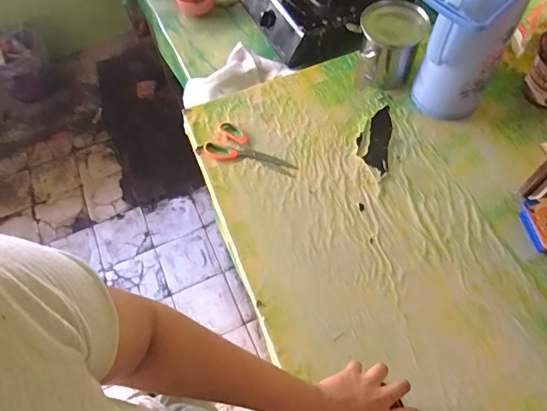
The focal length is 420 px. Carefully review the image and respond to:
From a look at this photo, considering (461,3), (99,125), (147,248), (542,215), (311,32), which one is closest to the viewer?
(461,3)

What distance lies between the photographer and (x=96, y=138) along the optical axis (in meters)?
1.934

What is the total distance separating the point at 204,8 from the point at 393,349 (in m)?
1.069

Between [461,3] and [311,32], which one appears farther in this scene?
[311,32]

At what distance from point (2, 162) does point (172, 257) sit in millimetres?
1040

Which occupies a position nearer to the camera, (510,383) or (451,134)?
(510,383)

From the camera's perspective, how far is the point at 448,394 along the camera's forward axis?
0.662m

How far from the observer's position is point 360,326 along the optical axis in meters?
0.700

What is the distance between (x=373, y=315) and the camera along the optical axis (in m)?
0.710

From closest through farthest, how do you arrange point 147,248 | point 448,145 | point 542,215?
point 542,215
point 448,145
point 147,248

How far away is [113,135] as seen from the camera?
2.067 meters

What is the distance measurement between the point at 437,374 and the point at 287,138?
514mm

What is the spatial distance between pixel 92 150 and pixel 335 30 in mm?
1365

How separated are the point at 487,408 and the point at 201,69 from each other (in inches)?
38.02

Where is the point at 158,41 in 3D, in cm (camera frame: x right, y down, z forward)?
(-36.4, -52.2, 128.0)

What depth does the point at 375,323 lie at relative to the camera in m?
0.702

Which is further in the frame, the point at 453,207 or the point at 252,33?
the point at 252,33

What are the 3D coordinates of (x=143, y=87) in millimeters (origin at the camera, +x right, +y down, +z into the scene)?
(-656, -594, 2044)

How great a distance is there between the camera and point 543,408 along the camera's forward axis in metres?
0.650

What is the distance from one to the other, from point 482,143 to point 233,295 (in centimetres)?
96.3

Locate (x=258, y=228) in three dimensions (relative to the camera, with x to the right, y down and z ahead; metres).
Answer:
(-0.029, 0.044, 0.796)

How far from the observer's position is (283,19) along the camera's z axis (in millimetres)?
1041

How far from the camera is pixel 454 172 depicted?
33.02 inches
